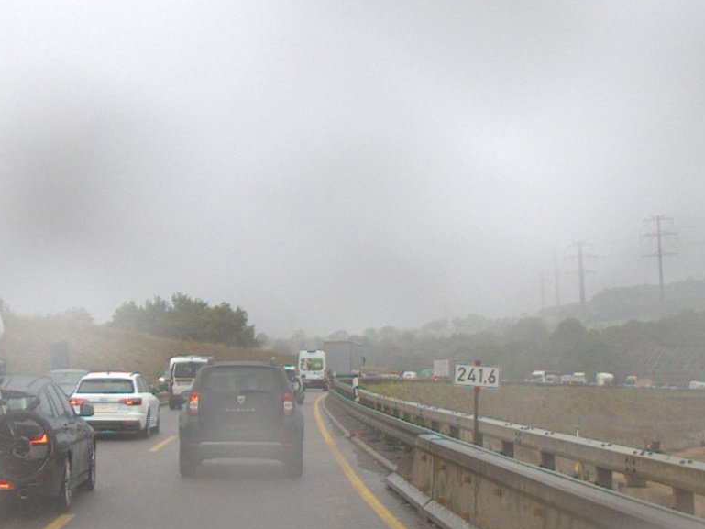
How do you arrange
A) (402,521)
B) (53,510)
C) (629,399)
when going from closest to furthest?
(53,510)
(402,521)
(629,399)

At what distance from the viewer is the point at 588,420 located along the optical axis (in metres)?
16.8

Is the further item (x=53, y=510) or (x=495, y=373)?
(x=495, y=373)

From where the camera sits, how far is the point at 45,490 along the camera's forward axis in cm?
1427

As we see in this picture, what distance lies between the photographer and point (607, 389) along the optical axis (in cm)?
1680

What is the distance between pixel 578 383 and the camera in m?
16.8

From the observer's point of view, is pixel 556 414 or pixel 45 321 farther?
pixel 556 414

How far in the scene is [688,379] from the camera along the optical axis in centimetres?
1671

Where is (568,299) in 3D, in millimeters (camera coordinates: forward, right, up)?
(16898, 2428, -382)

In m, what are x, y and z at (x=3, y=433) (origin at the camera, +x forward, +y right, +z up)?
(14.21, -3.40, -1.56)

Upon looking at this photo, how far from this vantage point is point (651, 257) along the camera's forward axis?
55.2 ft

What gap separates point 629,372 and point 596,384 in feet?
1.25

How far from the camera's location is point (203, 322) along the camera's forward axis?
67.3 feet

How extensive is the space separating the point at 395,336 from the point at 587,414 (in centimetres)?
231

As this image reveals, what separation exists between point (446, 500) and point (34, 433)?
4086 mm

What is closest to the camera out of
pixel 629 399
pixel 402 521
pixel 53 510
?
pixel 53 510

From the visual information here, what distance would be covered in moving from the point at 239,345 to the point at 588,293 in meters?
5.56

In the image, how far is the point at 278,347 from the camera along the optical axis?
16902 millimetres

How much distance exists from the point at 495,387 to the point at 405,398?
103cm

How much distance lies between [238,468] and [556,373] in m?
5.36

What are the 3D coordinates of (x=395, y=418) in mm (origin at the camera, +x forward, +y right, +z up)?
(16893, 493, -1679)

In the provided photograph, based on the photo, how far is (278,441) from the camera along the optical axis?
20.3 metres

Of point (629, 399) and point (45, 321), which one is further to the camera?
point (629, 399)
